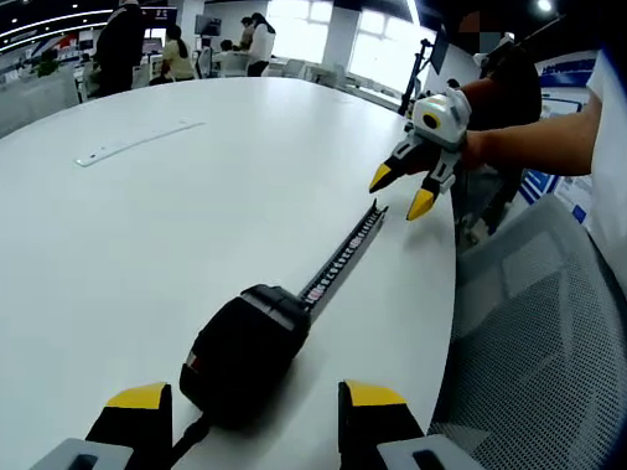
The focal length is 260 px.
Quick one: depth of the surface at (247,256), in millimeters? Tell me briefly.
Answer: Looks like 261 mm.
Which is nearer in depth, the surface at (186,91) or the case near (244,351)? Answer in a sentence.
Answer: The case near (244,351) is nearer.
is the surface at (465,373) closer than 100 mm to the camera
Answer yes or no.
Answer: no
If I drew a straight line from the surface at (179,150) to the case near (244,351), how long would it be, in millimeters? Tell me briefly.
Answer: Approximately 409 mm.
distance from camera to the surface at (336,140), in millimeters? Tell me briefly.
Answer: Roughly 644 mm from the viewpoint.
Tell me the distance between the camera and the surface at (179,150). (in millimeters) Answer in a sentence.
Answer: It's roughly 402 mm from the lens.
